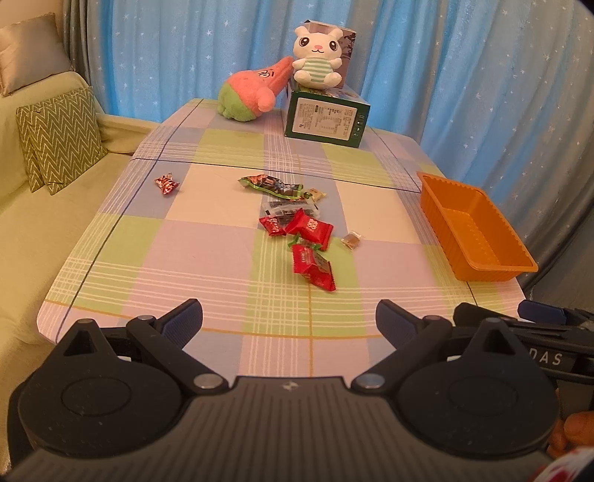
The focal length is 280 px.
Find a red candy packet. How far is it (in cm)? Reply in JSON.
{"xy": [312, 230], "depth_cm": 40.2}
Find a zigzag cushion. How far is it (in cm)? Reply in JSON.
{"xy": [65, 136], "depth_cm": 80.5}
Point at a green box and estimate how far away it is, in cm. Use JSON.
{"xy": [333, 116], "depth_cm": 63.8}
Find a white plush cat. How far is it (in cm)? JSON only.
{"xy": [318, 52], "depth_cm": 56.6}
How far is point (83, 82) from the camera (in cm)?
89.8
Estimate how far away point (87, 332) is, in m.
0.071
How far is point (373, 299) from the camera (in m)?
0.357
